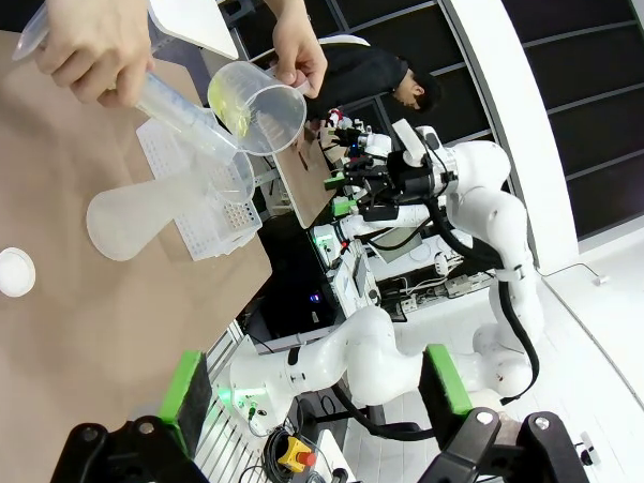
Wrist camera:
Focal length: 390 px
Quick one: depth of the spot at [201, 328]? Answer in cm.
Roughly 64.1 cm from the viewpoint.
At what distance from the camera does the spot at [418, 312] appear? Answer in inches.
Estimated at 194.2 in.
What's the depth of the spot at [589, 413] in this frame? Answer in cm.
The camera is 218.3 cm from the spot at [589, 413].
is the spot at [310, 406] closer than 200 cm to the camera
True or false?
false
